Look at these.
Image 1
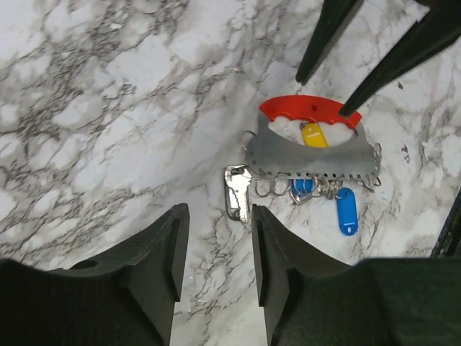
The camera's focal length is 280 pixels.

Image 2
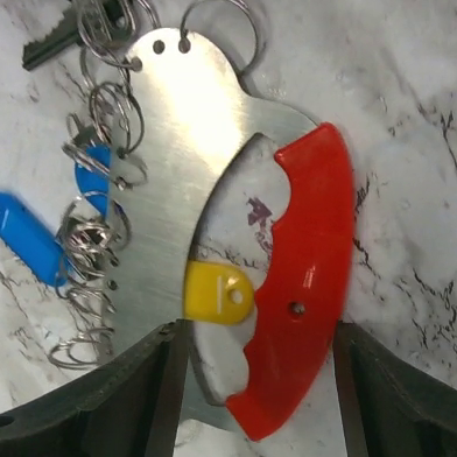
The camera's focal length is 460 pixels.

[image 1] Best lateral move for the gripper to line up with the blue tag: right.
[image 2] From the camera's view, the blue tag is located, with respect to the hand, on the left.
